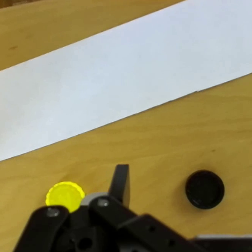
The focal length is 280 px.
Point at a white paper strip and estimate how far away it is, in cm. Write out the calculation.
Pixel: (121, 76)
Endpoints: (125, 23), (154, 106)
Size in the image = √((154 − 125)² + (106 − 23)²) = 88 px
Physical size ≈ 7.4 cm
Depth = focal length × physical size / size in the image = 280 × 7.4 / 88 = 23.5 cm
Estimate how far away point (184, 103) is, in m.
0.233
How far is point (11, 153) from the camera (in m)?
0.240
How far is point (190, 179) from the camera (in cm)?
22.8
